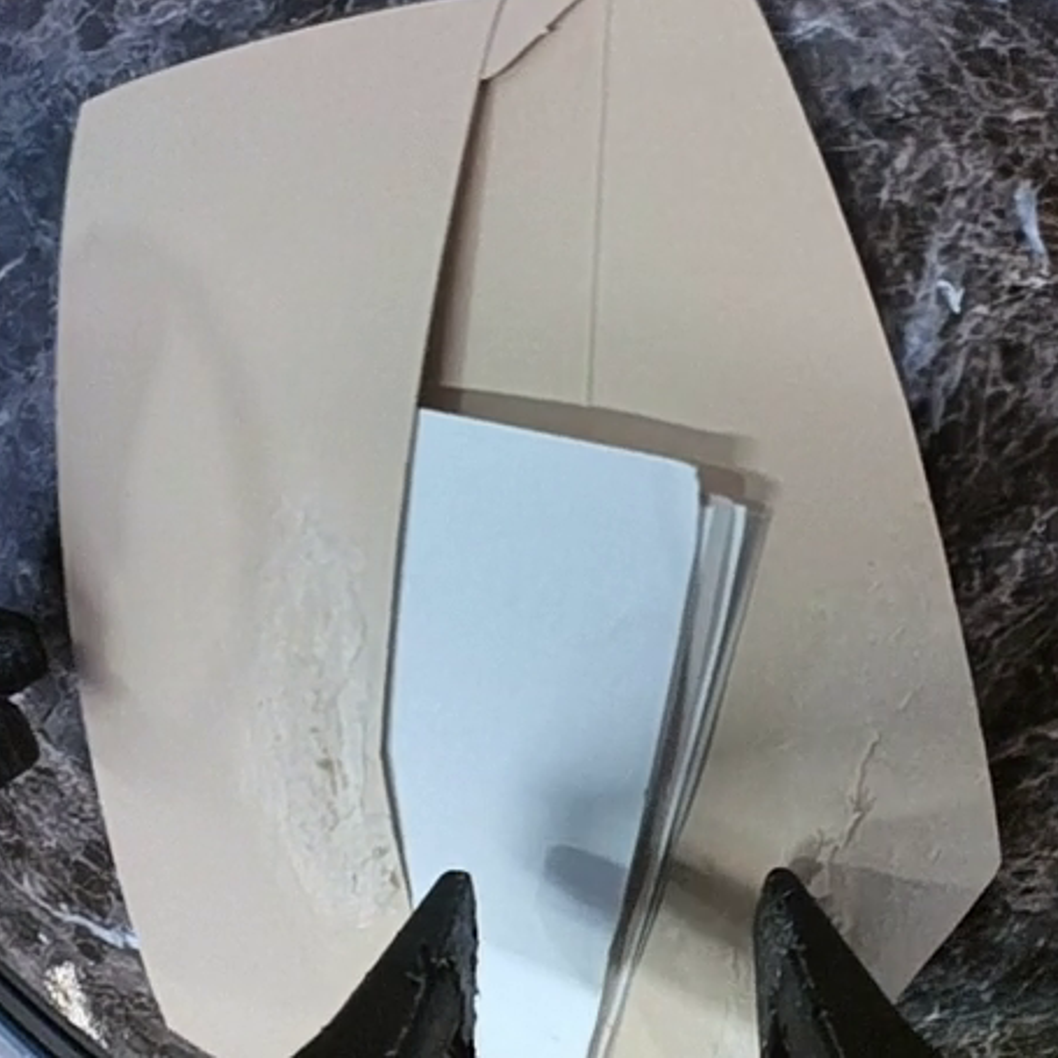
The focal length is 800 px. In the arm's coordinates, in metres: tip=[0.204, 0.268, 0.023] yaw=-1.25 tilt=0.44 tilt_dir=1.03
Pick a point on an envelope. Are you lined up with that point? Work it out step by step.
Envelope: at (545, 203)
Spot straight below the gripper: (634, 871)
Offset right in the picture ≈ -0.012 m
Offset up in the picture ≈ 0.089 m
Picture right, in the arm's axes = (cos(yaw), sin(yaw)) = (cos(-1.25), sin(-1.25)) = (0.315, -0.949)
Picture up, in the arm's axes = (-sin(yaw), cos(yaw)) = (0.949, 0.315)
Move = offset right * picture right + offset up * picture up = -0.012 * (0.315, -0.949) + 0.089 * (0.949, 0.315) = (0.081, 0.039) m
New position = tip + move = (0.204, 0.268) + (0.081, 0.039) = (0.285, 0.307) m
Length of the move = sqrt(0.081^2 + 0.039^2) = 0.090 m
Lined up (within 0.02 m)? 0.090 >= 0.02, so no
